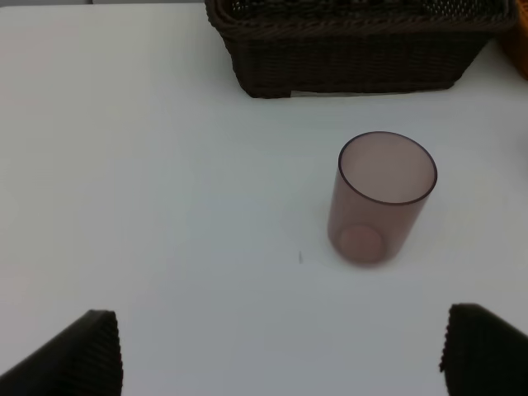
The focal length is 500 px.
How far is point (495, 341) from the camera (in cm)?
9.9
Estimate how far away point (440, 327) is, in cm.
38.0
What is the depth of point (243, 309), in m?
0.383
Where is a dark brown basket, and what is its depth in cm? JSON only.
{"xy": [355, 62], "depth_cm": 49.5}
